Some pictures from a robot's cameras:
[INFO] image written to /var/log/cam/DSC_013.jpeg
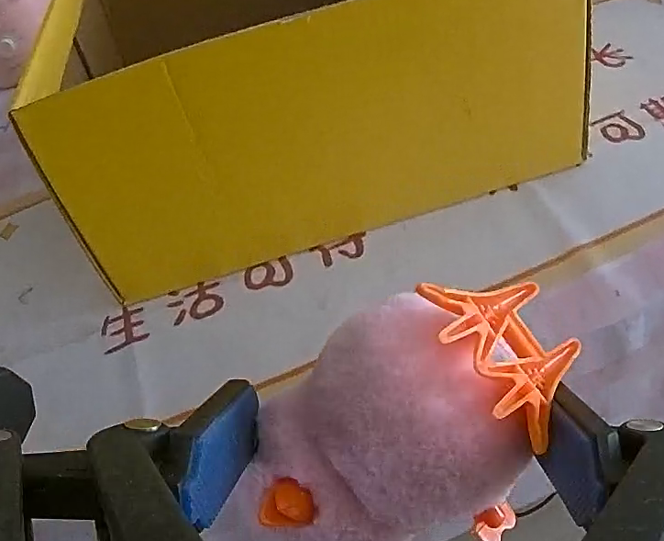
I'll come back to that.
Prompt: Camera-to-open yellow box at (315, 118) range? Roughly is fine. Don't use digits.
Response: Twenty-seven centimetres

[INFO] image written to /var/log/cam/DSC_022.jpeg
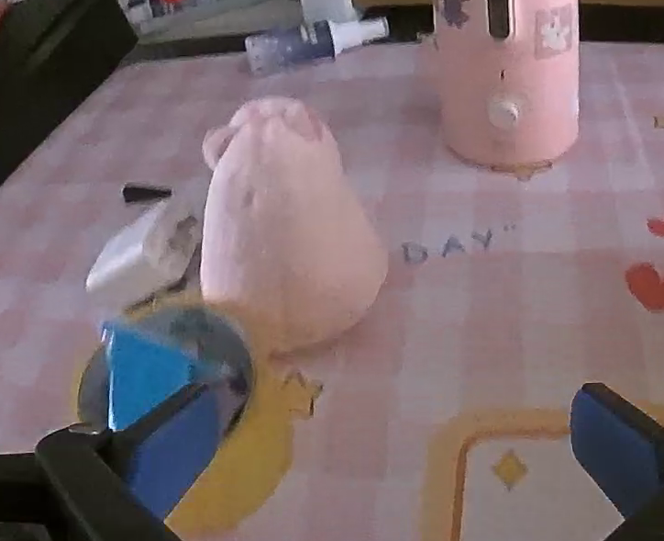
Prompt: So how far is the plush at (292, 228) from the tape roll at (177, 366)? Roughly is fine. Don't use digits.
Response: Eight centimetres

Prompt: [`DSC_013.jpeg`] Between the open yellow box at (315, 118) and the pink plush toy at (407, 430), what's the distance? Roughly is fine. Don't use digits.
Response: Eighteen centimetres

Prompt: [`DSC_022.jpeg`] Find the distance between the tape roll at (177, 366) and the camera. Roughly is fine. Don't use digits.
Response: Twenty-three centimetres

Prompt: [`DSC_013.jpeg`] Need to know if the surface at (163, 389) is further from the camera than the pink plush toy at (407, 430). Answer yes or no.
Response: Yes

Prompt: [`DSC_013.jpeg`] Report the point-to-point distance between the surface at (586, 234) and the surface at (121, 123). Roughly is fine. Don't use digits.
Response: Twenty-one centimetres

